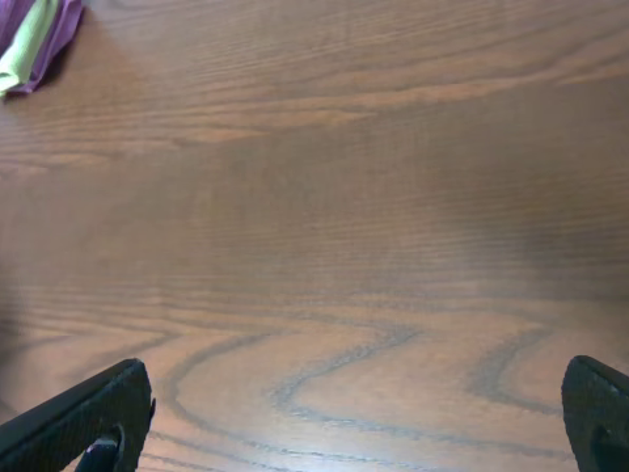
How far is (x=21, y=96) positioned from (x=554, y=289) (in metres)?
0.641

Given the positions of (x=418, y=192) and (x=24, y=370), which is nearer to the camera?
(x=418, y=192)

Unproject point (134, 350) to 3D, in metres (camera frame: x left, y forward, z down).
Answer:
(0.147, 0.362, 0.094)

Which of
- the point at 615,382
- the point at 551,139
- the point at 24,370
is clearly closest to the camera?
the point at 615,382

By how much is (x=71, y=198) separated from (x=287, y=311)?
0.935ft

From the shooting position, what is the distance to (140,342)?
1.190 ft

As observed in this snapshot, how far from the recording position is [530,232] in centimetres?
27.2

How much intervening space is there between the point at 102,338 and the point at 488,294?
0.318m

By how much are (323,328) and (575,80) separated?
0.258 meters

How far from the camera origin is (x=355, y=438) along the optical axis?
0.891 ft

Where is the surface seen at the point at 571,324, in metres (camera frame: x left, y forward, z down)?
(-0.156, 0.244, 0.054)

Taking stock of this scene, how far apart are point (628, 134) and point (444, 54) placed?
153mm

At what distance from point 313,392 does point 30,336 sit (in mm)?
288

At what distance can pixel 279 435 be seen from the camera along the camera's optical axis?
29.1 centimetres

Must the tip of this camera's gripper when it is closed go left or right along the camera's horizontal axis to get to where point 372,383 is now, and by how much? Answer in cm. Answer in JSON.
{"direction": "right", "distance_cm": 3.1}

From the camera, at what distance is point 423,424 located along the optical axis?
258 mm

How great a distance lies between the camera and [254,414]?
0.994 ft

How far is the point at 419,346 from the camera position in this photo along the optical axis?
275mm

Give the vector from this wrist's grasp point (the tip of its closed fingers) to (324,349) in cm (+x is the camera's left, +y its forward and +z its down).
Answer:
(0.0, 20.5, 4.5)

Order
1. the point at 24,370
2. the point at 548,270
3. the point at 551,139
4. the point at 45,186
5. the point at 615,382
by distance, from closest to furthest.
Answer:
the point at 615,382, the point at 548,270, the point at 551,139, the point at 24,370, the point at 45,186

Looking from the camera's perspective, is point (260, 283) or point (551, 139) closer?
point (551, 139)

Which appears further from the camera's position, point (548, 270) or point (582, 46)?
point (582, 46)

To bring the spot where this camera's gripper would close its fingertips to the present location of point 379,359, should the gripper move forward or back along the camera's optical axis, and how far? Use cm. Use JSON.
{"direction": "forward", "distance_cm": 18.8}

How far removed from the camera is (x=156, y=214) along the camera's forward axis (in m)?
0.406

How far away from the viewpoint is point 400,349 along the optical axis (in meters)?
0.279

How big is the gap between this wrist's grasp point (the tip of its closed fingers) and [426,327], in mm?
196

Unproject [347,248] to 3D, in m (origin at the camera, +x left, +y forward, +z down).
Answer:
(-0.026, 0.319, 0.009)
